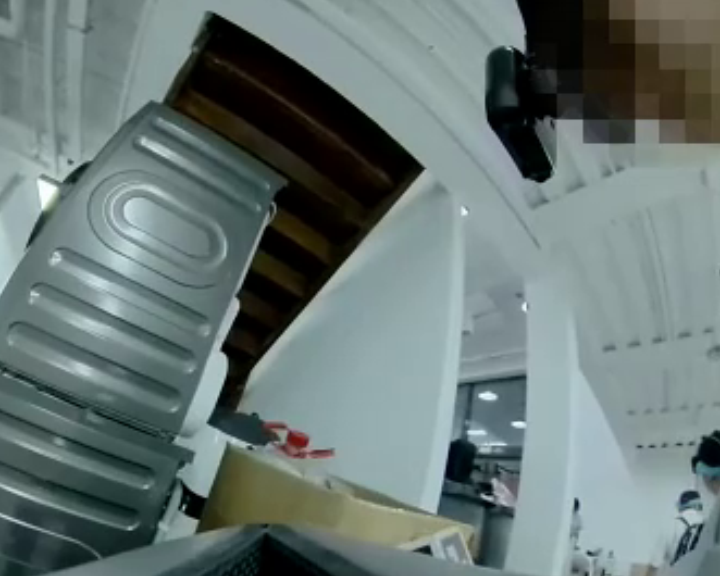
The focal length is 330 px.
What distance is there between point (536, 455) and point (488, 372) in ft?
18.798

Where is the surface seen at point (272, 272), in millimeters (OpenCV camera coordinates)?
(-522, -105, 1988)

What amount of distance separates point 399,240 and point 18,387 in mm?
1874

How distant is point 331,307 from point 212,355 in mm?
1448

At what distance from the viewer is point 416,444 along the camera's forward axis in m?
1.138

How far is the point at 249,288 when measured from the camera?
2.105 metres

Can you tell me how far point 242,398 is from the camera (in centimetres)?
245.7

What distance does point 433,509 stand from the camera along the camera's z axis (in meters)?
0.999

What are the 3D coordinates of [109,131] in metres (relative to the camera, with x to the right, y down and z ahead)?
(-1.497, -1.117, 1.694)

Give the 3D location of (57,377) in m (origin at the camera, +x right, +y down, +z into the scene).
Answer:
(-0.572, 0.147, 0.438)

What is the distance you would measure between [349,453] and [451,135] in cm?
151.5

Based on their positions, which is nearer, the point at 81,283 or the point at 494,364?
the point at 81,283

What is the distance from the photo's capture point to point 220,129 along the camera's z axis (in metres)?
1.512

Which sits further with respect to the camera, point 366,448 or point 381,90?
point 381,90

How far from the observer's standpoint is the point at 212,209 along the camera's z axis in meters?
0.829

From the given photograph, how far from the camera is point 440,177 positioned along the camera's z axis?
1.765 meters

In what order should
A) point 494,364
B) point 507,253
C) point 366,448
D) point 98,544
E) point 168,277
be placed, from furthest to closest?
point 494,364 → point 507,253 → point 366,448 → point 168,277 → point 98,544

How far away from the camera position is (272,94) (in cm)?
150.8

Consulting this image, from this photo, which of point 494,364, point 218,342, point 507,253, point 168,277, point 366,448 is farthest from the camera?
point 494,364

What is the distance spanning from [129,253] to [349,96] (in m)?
1.245

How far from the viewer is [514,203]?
72.30 inches

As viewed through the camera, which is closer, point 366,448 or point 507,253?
point 366,448

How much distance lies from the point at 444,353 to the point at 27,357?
1.322 m
